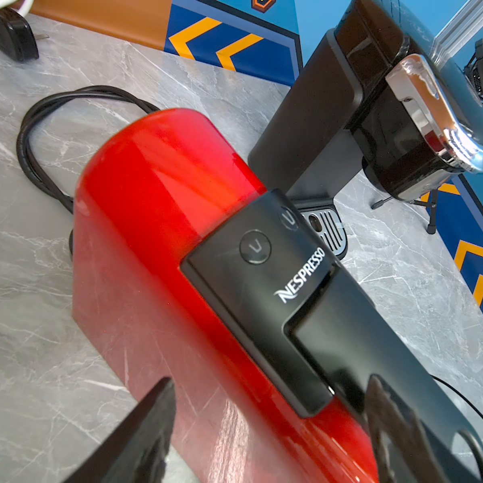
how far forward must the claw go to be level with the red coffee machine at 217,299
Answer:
I'd say 1.6cm.
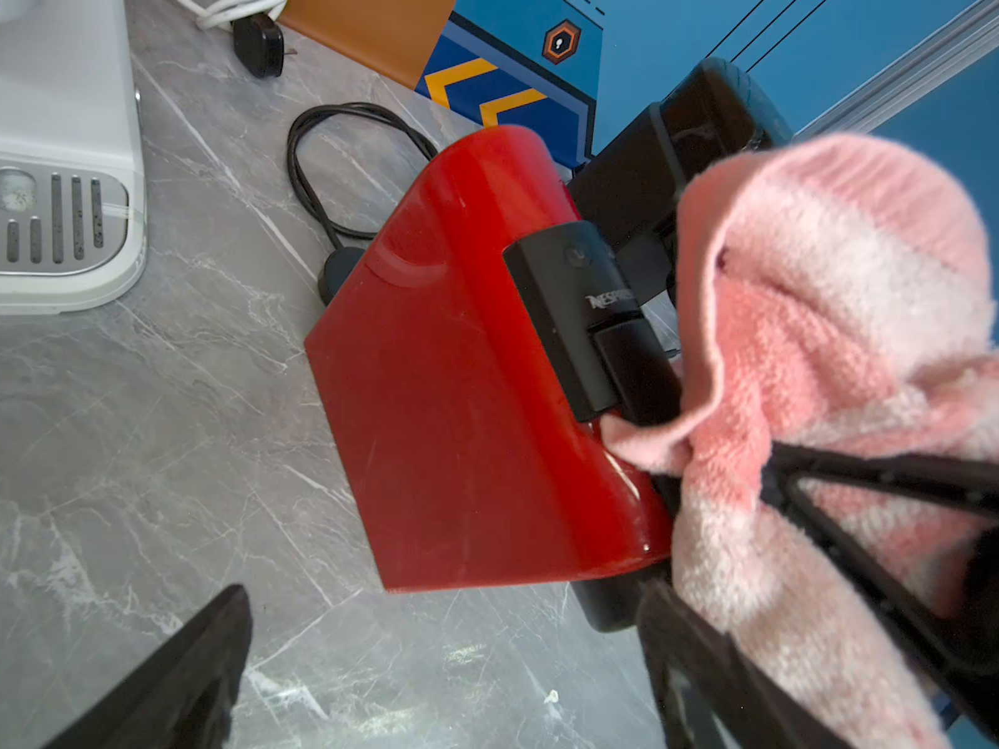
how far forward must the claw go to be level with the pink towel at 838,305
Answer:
I'd say 4.3cm.
